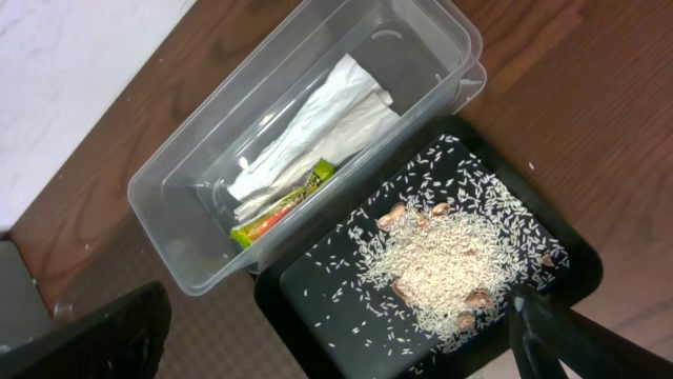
The spot at pixel x=623, y=322 or the spot at pixel x=83, y=152: which one is farther away from the camera? Answer: The spot at pixel x=83, y=152 is the farther one.
Quick one: the spot at pixel x=129, y=207 nearer the lens than the spot at pixel x=526, y=139? Answer: no
How far away from the viewer does the spot at pixel x=567, y=79 sit? Answer: It's roughly 12.0 inches from the lens.
Estimate the distance that separates the spot at pixel x=83, y=152 and the spot at pixel x=609, y=32. Answer: About 25.0 inches apart.
does the spot at pixel x=466, y=315 sit further than 30 inches away from the lens Answer: no
How far is it from the spot at pixel x=623, y=322 over to the spot at pixel x=526, y=139? Answer: My estimate is 6.9 inches.
is the camera less than 26 inches away from the spot at pixel x=609, y=32 Answer: yes
